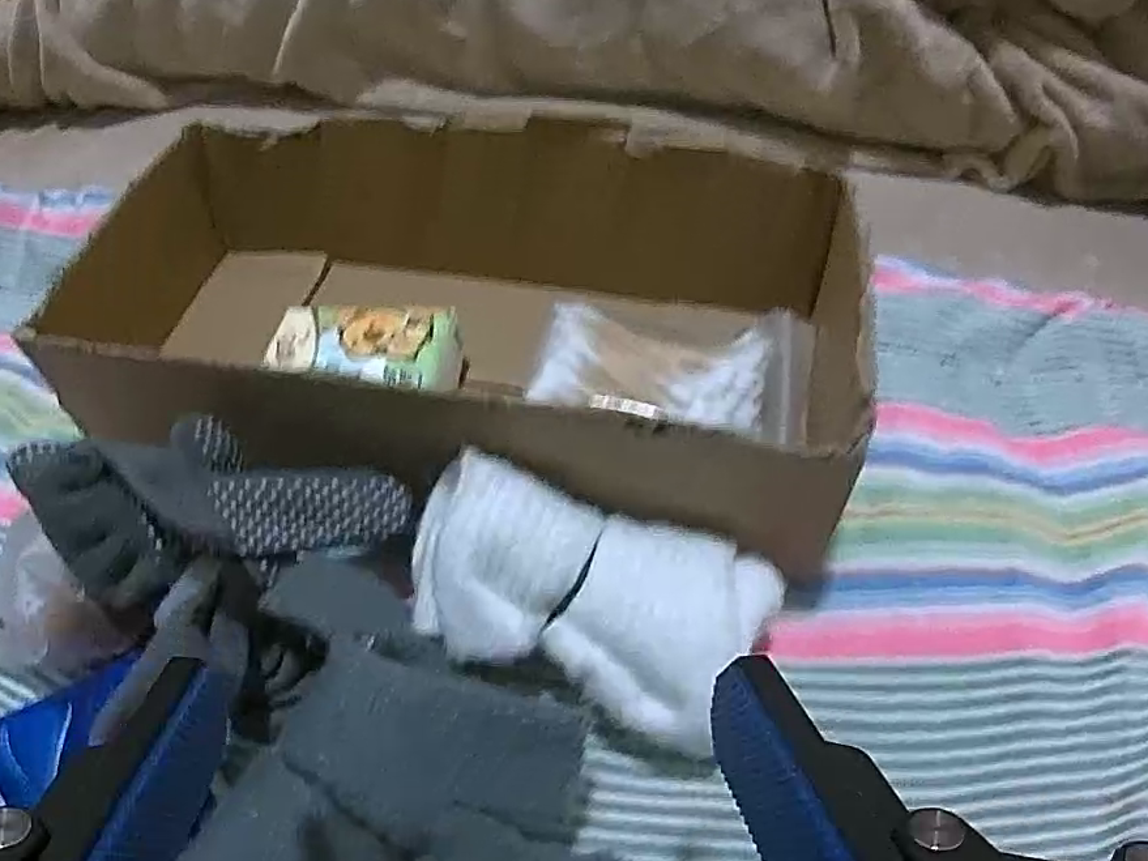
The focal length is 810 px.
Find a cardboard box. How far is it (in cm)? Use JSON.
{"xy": [237, 229], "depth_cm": 32.8}
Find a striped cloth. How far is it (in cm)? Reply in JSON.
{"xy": [1101, 612], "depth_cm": 18.5}
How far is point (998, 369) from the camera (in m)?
0.27
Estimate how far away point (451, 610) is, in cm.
18.8
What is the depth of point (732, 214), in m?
0.26
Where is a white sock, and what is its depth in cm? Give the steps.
Pixel: (506, 541)
Endpoints: (445, 643), (535, 478)
Size in the image = sqrt((535 - 445)**2 + (643 - 478)**2) = 188 px
Real size ~ 4.5 cm
Depth = focal length * real size / size in the image = 810 * 4.5 / 188 = 19.4 cm
